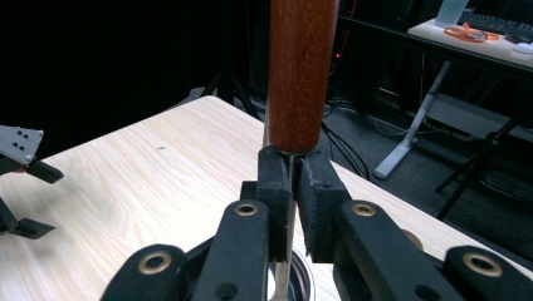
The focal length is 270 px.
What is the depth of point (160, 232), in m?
0.39
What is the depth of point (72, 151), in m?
0.51
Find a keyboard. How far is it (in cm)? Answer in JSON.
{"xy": [482, 21], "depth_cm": 115.3}
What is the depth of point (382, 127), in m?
2.05
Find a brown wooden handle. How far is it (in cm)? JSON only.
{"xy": [302, 18], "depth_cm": 7.4}
